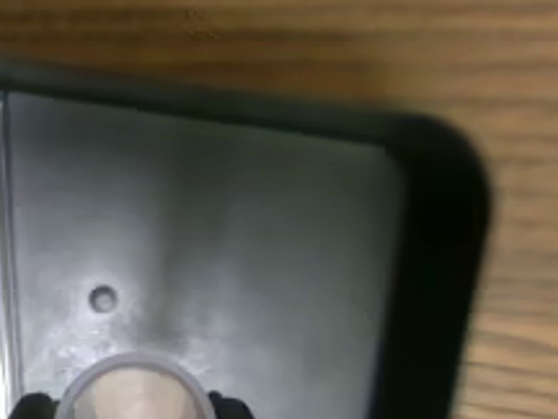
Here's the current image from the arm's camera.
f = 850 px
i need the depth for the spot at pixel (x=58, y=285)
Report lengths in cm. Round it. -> Somewhere near 24 cm.
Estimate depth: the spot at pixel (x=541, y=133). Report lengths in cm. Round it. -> 26 cm or so.
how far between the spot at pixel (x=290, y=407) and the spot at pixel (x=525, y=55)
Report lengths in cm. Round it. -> It's about 12 cm.
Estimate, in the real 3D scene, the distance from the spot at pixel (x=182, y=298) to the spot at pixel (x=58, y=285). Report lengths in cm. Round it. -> I'd say 4 cm.
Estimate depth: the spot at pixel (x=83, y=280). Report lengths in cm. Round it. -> Somewhere near 24 cm.
